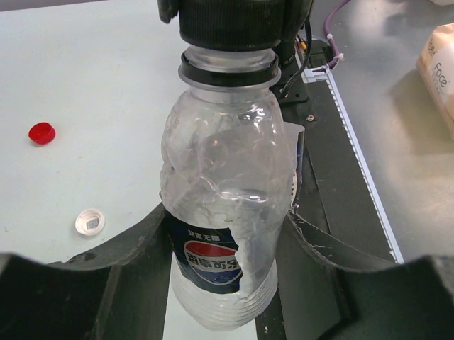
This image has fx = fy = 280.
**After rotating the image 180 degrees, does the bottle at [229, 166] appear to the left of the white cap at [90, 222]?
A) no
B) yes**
B

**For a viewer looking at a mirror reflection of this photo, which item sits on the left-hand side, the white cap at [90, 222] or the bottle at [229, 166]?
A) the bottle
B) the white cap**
A

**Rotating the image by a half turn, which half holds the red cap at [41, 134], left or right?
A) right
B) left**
A

